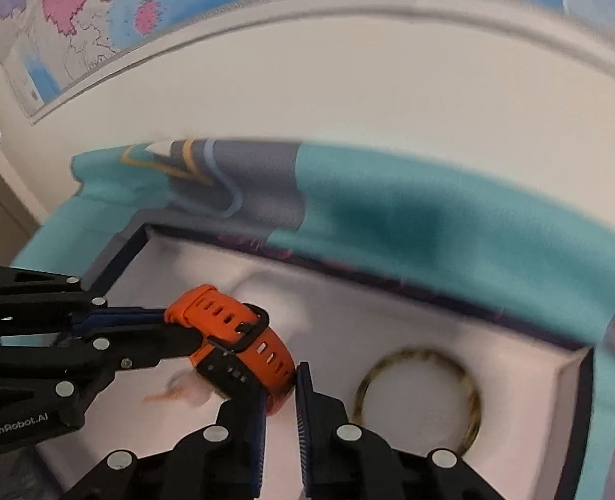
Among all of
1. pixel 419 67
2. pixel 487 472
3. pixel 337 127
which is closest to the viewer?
pixel 487 472

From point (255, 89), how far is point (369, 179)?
4.14 inches

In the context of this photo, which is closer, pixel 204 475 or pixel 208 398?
pixel 204 475

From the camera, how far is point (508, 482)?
0.090 m

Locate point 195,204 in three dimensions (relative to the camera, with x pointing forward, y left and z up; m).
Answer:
(0.299, 0.113, 0.049)

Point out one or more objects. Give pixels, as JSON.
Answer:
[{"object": "gold bangle", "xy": [420, 399]}, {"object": "colourful wall map", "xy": [85, 5]}]

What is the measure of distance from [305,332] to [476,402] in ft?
0.317

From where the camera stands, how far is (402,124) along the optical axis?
0.176 metres

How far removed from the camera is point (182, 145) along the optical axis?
268 millimetres

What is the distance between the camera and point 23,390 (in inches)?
2.35

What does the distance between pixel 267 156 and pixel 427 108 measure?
0.395ft

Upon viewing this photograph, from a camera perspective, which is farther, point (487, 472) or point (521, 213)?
point (521, 213)

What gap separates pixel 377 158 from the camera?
192mm

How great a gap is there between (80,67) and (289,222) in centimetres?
32.2

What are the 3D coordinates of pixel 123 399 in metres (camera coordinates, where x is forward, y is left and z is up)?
(0.150, 0.114, -0.089)

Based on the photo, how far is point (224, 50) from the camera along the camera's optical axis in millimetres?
187

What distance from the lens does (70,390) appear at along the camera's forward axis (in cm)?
7.1

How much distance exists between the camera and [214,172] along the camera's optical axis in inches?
10.31
